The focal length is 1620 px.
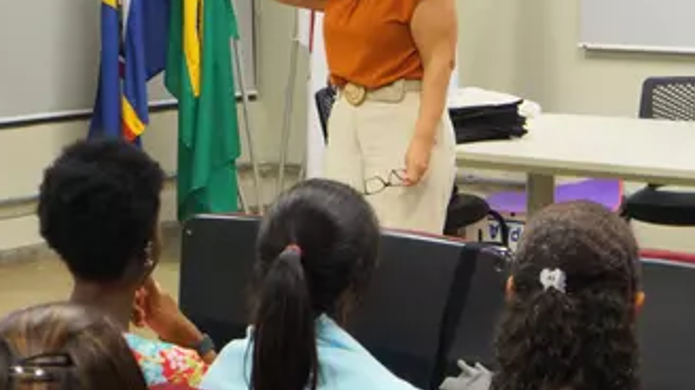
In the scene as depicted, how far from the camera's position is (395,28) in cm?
437

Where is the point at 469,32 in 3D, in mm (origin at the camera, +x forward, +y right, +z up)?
(7497, 558, 744)

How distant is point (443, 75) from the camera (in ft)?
14.3

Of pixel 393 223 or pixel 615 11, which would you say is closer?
pixel 393 223

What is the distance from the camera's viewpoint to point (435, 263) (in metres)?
3.24

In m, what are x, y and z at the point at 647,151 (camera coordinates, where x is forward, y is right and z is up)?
(5.00, 0.91, 0.13)

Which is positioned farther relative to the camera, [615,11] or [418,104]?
[615,11]

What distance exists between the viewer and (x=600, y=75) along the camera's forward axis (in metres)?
7.14

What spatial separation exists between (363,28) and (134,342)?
1.94 metres

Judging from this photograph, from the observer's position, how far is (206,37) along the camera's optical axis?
714 centimetres

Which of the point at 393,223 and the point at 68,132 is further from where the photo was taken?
the point at 68,132

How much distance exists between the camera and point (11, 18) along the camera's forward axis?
6.97m

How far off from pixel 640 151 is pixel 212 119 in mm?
2622

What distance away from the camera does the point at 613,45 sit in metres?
7.05

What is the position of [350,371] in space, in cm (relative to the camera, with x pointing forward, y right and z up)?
(234, 0, -26)

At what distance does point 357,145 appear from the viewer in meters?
4.55

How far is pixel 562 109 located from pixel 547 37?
1.07 ft

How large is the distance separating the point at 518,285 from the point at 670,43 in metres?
4.97

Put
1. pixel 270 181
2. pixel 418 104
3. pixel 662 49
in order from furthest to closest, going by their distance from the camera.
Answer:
pixel 270 181 → pixel 662 49 → pixel 418 104

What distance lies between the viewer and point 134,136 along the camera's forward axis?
714cm

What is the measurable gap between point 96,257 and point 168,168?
16.8 feet

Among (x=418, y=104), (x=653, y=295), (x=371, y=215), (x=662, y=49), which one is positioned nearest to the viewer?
(x=371, y=215)

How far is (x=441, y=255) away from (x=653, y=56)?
397cm
